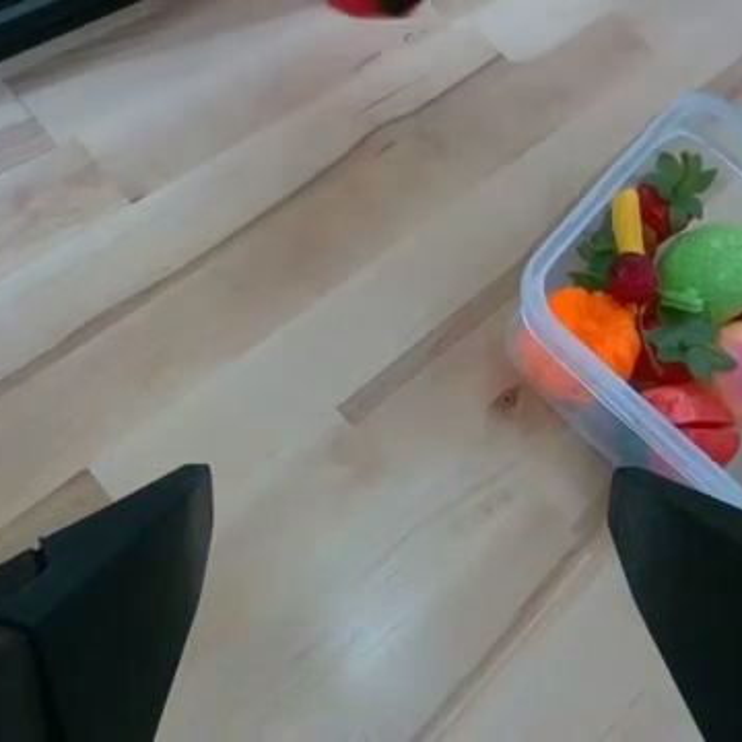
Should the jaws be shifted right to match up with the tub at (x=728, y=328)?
Yes
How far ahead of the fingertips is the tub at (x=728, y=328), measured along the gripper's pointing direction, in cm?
Close to 20.4 centimeters.
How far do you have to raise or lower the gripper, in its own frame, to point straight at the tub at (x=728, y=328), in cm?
Move 2.9 centimeters down.
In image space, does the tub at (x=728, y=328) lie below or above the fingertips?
In the picture, the tub at (x=728, y=328) is above the fingertips.
